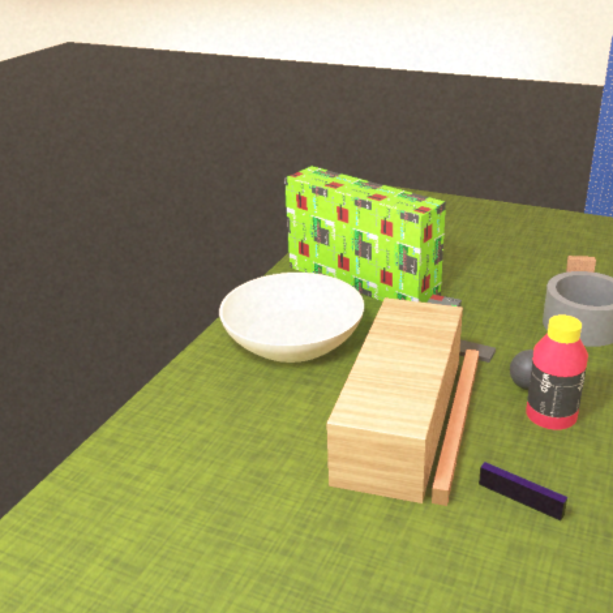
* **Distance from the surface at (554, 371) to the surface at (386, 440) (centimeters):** 18.8cm
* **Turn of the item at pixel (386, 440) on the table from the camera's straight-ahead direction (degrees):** 19°
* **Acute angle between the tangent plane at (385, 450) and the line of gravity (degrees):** 0°
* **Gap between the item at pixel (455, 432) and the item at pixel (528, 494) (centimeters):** 2.4cm
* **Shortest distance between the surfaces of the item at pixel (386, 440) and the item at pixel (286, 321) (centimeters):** 2.7cm
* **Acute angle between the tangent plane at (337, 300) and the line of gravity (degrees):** 37°
